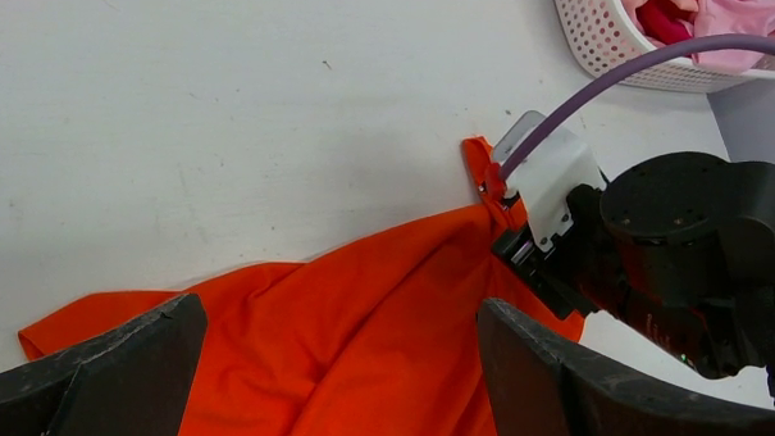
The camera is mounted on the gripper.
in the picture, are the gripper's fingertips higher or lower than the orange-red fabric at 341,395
Higher.
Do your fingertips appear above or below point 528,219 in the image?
Below.
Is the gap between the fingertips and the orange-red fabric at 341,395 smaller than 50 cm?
Yes.
